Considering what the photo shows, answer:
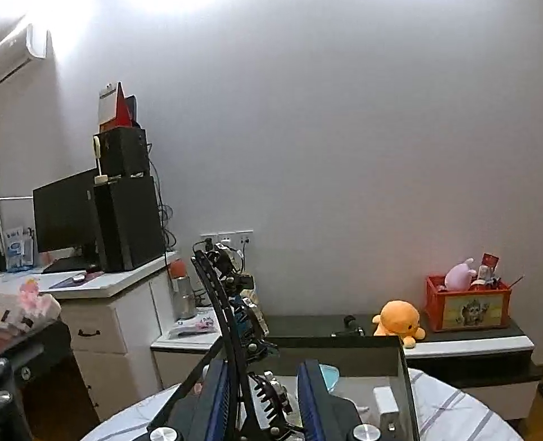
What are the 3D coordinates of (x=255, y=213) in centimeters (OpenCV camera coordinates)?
(-6.6, -3.0, 146.4)

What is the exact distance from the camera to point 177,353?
3.909 feet

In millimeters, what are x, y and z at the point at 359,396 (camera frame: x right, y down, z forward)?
(117, 223, 395)

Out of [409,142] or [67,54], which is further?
[67,54]

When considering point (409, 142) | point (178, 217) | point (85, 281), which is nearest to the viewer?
point (85, 281)

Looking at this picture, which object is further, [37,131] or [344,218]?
[37,131]

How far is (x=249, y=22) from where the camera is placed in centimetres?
136.2

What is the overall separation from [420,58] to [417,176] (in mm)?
504

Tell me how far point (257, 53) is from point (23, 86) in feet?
5.069

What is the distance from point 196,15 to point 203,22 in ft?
0.197

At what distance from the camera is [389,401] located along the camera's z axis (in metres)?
0.323

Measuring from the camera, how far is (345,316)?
1.379 meters

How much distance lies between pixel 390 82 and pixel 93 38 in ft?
4.971

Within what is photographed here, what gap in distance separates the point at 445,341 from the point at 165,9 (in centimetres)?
188.0

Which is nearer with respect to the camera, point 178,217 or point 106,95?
point 106,95

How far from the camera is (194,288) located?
1.535 meters

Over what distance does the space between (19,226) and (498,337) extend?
2.634 m

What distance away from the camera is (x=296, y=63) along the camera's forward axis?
4.417 ft

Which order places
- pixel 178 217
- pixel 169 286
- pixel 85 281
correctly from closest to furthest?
pixel 85 281, pixel 169 286, pixel 178 217

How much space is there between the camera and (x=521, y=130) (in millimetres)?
1167

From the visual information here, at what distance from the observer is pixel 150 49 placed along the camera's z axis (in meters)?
1.476

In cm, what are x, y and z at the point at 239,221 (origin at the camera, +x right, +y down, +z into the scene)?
(-13.4, 0.3, 148.4)

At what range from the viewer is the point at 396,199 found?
1329mm
